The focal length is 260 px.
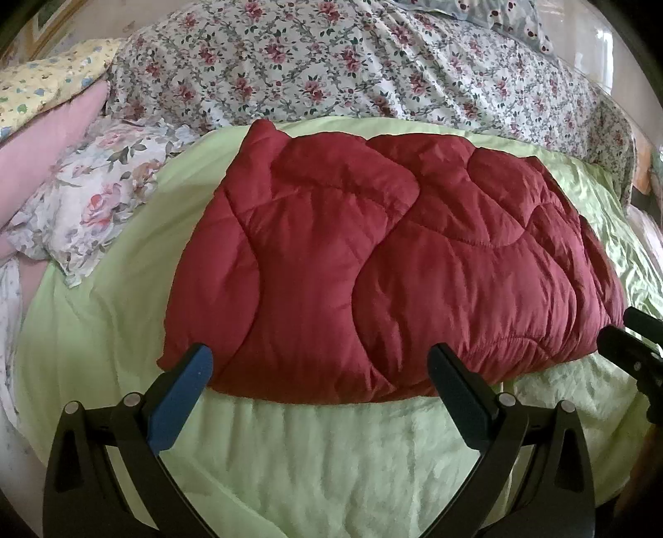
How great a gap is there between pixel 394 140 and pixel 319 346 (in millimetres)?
254

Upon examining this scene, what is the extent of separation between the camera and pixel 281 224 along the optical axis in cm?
19.1

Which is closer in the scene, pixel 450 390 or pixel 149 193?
pixel 450 390

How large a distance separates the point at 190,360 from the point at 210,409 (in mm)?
139

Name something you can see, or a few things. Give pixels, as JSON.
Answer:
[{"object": "bluish pillow", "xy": [497, 16]}, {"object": "pink pillow", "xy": [49, 128]}, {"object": "yellow patterned pillow", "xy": [45, 83]}]

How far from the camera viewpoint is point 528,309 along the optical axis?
132mm

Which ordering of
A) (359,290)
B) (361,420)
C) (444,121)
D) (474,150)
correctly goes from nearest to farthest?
(359,290) → (361,420) → (474,150) → (444,121)

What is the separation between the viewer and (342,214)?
192 mm

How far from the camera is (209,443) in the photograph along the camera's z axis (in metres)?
0.17

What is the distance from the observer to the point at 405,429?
0.563 feet

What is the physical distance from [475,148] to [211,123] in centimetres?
52.0

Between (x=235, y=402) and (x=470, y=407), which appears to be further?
(x=235, y=402)

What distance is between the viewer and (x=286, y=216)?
0.643ft

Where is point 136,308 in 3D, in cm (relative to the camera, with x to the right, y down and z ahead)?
(-21.9, 4.6, 24.7)

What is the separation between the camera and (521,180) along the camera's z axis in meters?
0.21

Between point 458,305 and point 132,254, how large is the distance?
402 mm

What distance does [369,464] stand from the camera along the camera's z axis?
157 mm

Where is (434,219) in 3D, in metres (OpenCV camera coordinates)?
(0.091, -0.040, 0.183)
